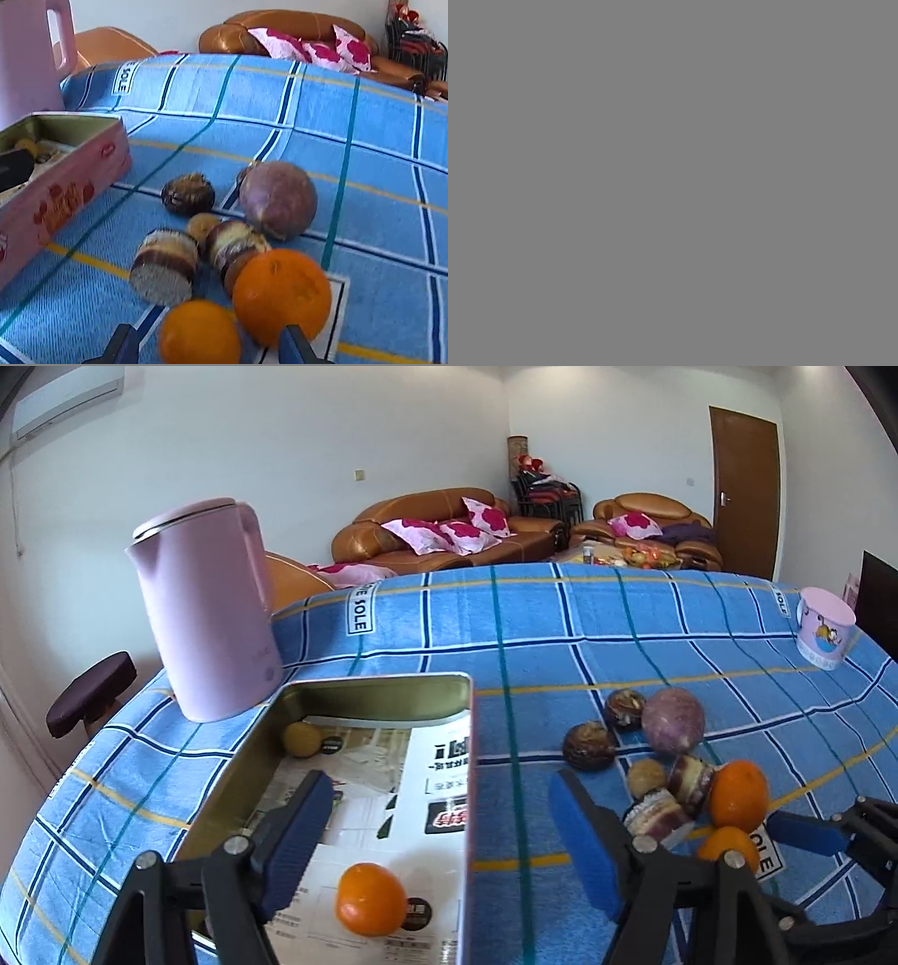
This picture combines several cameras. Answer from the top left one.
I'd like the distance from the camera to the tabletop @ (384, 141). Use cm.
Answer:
31.6
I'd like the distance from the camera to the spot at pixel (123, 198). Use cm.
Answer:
24.1
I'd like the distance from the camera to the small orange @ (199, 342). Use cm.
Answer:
11.2
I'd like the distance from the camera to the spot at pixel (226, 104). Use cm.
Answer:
37.4
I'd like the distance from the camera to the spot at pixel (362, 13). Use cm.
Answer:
314.6
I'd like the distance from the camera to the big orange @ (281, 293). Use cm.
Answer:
12.5
